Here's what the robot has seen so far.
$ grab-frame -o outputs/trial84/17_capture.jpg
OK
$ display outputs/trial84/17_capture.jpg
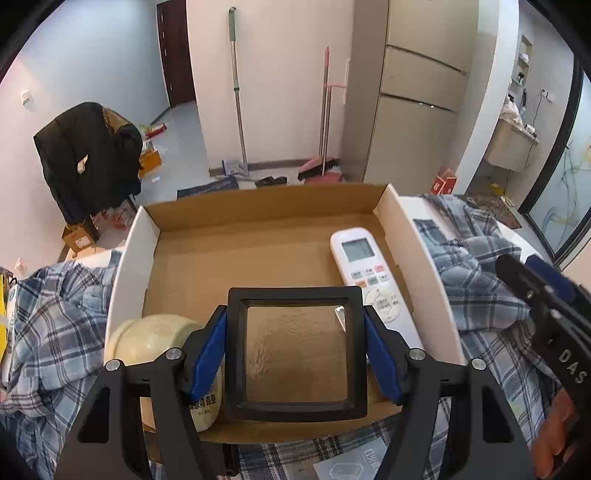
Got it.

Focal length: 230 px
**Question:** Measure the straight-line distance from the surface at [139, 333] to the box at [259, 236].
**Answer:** 13.8 centimeters

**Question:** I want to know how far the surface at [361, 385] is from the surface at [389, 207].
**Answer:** 16.0 centimeters

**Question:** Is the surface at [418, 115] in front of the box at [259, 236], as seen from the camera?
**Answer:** No

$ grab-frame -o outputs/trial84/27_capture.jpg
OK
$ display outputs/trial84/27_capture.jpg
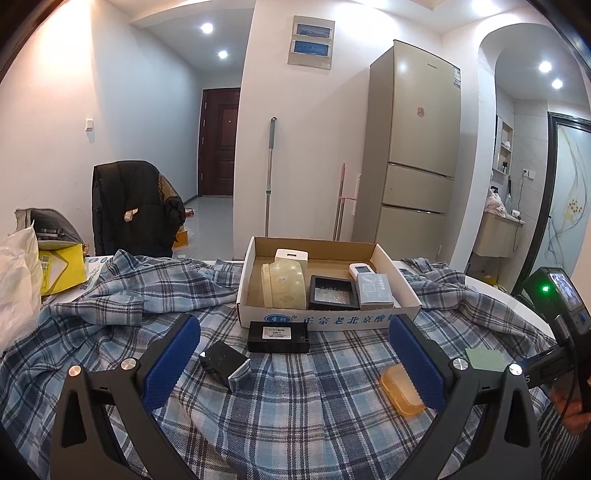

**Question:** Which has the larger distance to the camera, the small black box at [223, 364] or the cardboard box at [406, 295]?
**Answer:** The cardboard box

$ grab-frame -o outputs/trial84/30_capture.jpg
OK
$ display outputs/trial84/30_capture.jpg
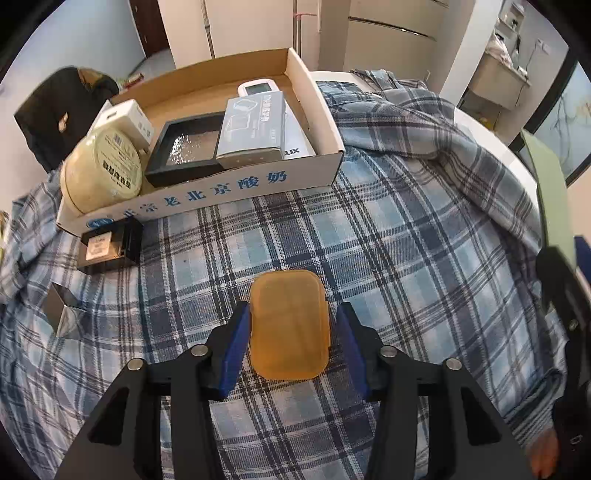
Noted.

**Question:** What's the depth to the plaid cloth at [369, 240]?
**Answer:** 15.3 centimeters

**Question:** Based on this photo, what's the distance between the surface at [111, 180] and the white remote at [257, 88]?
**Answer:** 16.2 centimeters

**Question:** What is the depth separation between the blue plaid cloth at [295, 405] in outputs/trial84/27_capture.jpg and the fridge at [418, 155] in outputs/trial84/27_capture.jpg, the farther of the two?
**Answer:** 93.2 centimeters

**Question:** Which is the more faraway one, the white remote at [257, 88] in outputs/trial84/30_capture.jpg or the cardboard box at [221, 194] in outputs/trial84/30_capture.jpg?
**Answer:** The white remote

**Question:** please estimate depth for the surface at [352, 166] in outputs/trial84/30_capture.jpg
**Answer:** 17.7 centimeters

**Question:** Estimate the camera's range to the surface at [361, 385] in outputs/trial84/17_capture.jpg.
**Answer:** 8.5 centimeters

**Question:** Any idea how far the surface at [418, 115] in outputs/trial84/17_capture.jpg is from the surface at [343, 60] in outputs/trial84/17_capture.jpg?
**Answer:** 57.9 centimeters

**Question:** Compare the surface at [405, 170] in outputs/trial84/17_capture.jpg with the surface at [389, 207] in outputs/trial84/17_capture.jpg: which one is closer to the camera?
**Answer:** The surface at [389, 207] in outputs/trial84/17_capture.jpg

